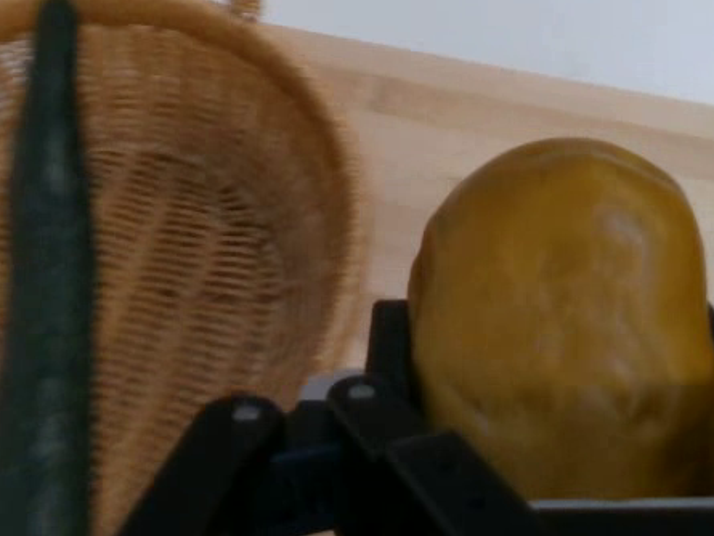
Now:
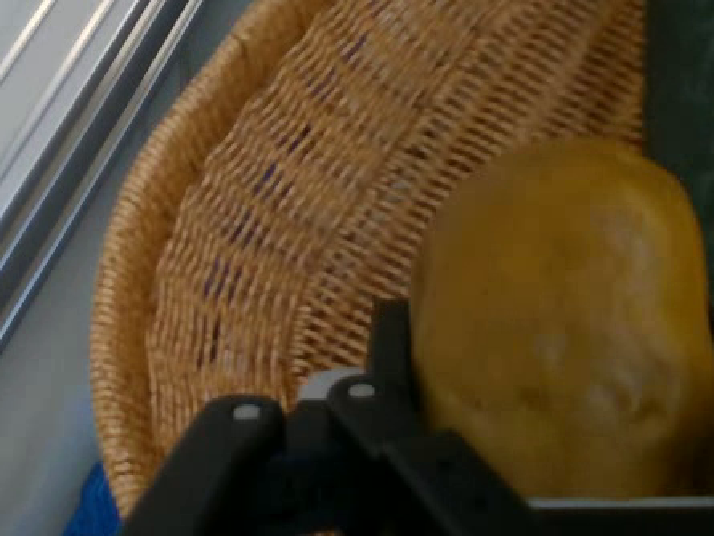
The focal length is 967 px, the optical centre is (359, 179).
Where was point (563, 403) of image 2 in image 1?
moved
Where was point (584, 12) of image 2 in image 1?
hidden
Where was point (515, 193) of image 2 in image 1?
moved
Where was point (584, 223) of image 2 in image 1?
moved
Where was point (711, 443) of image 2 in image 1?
moved
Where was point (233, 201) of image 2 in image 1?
out of view
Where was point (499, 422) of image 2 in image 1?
moved
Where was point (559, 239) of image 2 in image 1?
moved
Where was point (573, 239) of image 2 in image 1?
moved
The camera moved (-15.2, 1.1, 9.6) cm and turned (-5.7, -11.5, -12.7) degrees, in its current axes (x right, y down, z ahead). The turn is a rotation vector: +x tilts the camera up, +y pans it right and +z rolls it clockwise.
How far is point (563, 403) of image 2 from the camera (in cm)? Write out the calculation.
In image 1: it moved, so can't triangulate
Estimated depth ~ 14.3 cm
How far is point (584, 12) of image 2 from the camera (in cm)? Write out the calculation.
In image 1: hidden, so can't triangulate
Estimated depth ~ 39.3 cm
